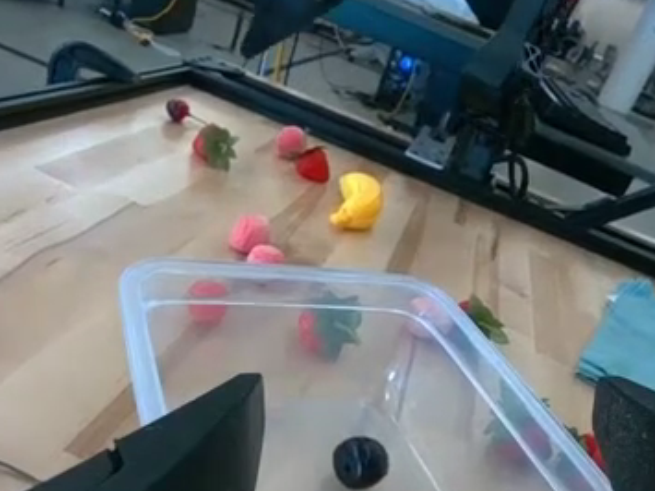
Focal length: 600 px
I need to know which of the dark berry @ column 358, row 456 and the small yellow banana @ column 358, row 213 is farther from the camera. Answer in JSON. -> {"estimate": "small yellow banana"}
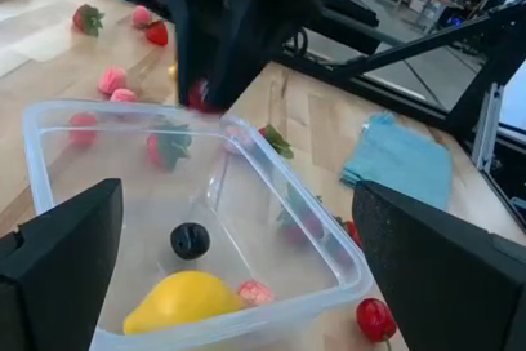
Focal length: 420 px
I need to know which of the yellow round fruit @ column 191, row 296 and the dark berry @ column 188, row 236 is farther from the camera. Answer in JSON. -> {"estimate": "dark berry"}
